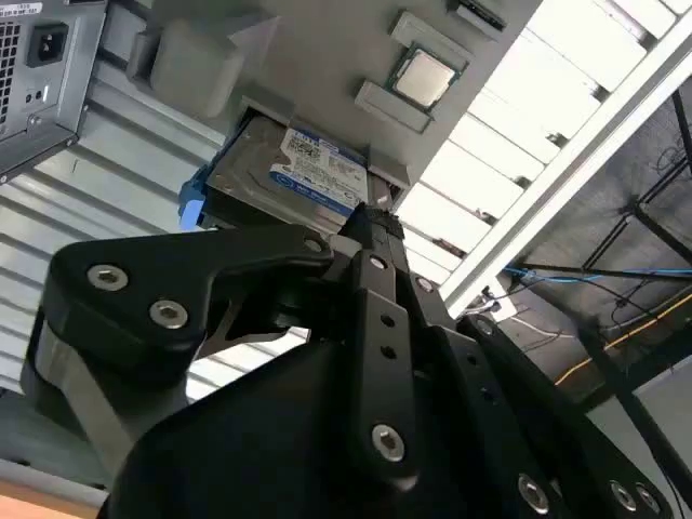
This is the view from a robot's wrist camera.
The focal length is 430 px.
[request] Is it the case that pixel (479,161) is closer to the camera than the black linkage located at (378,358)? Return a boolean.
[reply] False
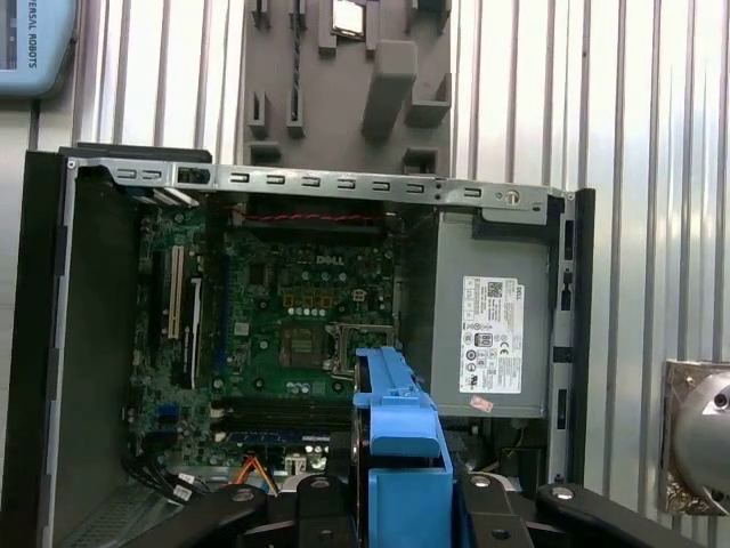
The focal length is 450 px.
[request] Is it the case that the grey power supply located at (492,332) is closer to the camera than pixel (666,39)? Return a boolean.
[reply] True
